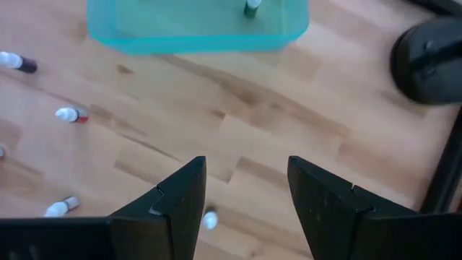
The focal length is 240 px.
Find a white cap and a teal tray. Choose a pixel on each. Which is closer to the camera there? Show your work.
White cap: pixel (66, 114), depth ≈ 28.1 cm
Teal tray: pixel (140, 26), depth ≈ 32.9 cm
Compare the depths: 28.1 < 32.9
Closer: white cap
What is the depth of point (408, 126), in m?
0.350
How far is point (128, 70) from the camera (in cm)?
32.7
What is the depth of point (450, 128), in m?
0.354
